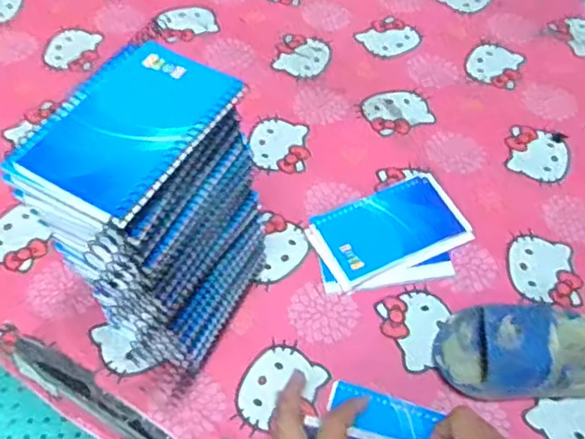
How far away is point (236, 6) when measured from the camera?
883mm

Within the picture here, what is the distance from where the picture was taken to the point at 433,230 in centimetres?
63.9

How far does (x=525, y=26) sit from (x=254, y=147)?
0.431 meters

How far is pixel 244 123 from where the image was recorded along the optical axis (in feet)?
2.468

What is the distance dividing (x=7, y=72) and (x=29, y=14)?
0.386 feet

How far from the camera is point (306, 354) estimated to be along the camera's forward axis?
1.917ft

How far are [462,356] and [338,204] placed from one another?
0.696 feet

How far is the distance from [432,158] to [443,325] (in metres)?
0.215

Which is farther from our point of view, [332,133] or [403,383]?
[332,133]

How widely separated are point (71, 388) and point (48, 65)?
44.8 cm

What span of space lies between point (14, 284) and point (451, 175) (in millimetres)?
472

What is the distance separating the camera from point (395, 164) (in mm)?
714

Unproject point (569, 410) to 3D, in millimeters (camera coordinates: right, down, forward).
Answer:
(244, 167, 549)

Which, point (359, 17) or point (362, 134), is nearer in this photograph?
point (362, 134)

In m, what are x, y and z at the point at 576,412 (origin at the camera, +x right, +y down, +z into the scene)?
(0.249, 0.169, 0.548)

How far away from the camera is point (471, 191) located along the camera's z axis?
0.683m

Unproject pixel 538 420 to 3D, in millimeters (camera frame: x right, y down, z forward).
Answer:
(214, 174, 544)

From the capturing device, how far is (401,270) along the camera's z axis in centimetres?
61.1

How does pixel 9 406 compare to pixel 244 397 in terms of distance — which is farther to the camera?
pixel 9 406

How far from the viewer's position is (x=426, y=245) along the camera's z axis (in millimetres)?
623

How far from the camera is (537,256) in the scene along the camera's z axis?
2.101 feet

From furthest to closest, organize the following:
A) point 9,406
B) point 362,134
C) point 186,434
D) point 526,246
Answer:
point 9,406
point 362,134
point 526,246
point 186,434

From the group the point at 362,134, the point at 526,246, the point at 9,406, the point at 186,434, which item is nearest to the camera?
the point at 186,434
